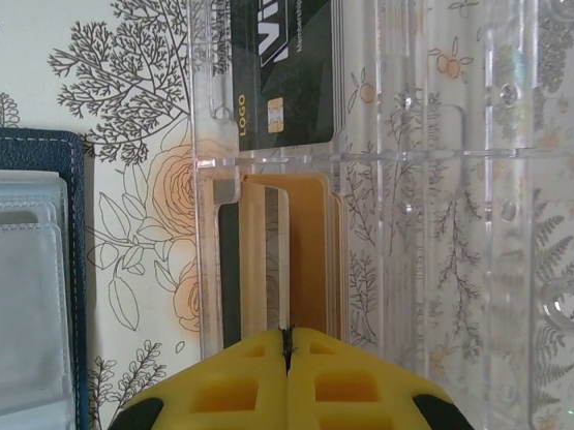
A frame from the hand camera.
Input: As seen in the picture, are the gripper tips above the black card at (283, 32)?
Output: no
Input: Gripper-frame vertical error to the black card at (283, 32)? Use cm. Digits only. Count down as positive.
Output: -6.5
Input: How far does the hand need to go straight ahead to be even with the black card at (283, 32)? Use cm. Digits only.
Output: 6.7
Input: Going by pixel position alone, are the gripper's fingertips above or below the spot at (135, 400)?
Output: above
